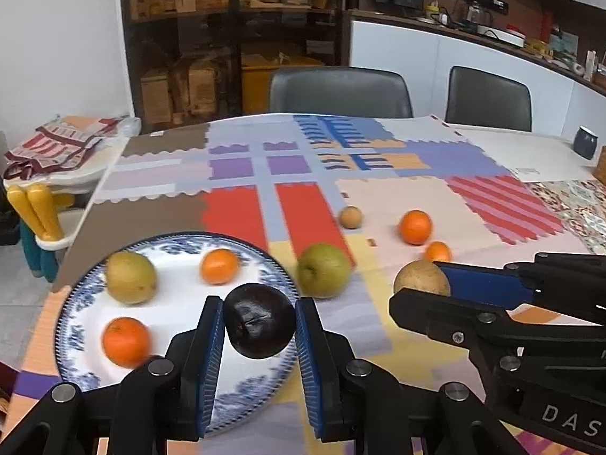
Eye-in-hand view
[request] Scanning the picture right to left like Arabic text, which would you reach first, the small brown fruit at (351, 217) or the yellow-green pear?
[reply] The small brown fruit
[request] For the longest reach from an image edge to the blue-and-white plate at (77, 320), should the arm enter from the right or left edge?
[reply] Right
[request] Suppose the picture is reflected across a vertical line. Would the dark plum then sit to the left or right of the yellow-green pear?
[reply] Left
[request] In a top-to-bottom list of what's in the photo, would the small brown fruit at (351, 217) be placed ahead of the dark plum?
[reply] Yes
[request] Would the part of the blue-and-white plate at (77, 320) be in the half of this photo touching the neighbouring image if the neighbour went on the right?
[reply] No
